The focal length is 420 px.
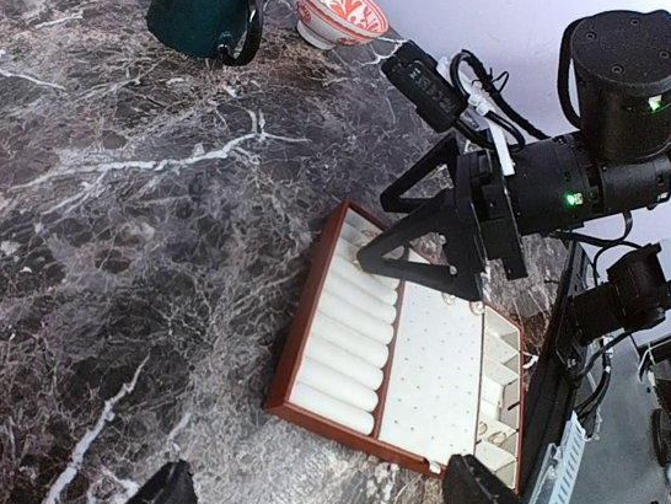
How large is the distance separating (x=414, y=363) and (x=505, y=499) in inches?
7.88

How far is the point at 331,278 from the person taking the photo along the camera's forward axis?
0.844 ft

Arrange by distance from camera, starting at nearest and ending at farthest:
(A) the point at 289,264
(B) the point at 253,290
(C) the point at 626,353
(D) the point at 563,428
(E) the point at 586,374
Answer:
(B) the point at 253,290 < (A) the point at 289,264 < (D) the point at 563,428 < (E) the point at 586,374 < (C) the point at 626,353

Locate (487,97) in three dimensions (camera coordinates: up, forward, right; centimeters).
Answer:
(8.8, 22.1, 8.7)

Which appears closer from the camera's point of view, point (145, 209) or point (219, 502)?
point (219, 502)

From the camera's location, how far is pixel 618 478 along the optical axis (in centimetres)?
42.1

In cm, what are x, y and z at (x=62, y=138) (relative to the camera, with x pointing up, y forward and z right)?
(7.0, 21.3, -16.5)

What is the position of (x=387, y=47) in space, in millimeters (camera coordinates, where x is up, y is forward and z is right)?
(281, 533, 74)

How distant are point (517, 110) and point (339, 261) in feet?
1.673

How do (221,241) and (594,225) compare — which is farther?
(594,225)

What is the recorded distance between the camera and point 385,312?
27.0 cm

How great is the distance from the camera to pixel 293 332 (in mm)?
241

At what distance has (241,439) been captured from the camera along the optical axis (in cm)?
20.3

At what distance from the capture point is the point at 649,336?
626 mm

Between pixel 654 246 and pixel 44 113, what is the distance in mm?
581

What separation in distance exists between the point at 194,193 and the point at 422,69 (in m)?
0.155

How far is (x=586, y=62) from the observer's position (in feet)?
0.517

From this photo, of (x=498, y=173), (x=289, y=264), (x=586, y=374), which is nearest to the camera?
(x=498, y=173)

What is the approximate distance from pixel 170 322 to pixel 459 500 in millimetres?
175

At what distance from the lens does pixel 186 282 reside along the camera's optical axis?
225 mm

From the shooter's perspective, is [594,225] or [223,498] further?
[594,225]

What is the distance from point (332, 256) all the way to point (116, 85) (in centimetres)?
19.3

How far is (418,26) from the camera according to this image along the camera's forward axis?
63.8 centimetres
